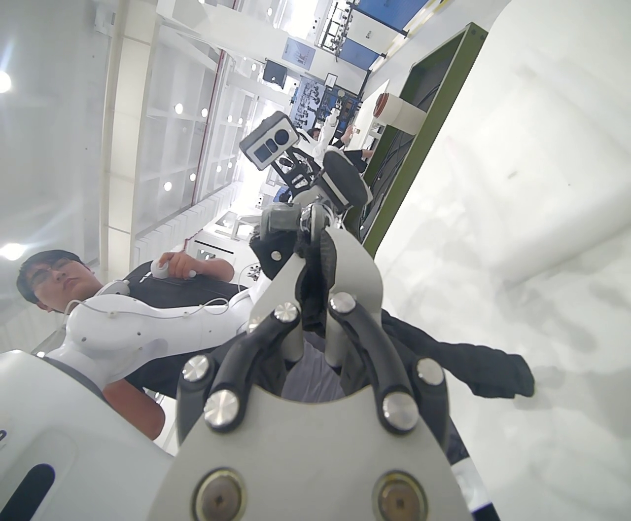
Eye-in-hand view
The estimated depth of point <519, 190> from the camera is 26.3 centimeters.
The estimated depth of point <499, 194> from the camera is 28.8 centimeters.
The estimated depth of point <373, 296> from the camera is 10.1 centimeters.
The estimated depth of point <170, 234> from the camera is 594.2 centimeters.
The estimated depth of point <83, 141> from the camera is 369.6 centimeters.
The estimated depth of point <309, 109> from the camera is 550.1 centimeters.
The z-distance from the camera to point <461, 128> is 41.5 centimeters.
